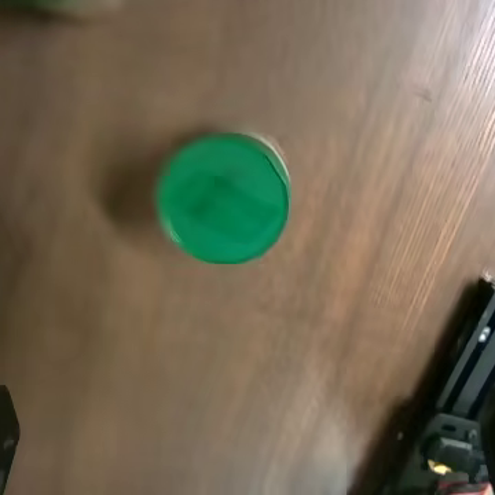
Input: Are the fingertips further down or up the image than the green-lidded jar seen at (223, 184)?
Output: down
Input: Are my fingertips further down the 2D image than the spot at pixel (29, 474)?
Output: no
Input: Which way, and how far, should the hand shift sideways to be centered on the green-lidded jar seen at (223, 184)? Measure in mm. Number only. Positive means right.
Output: -16
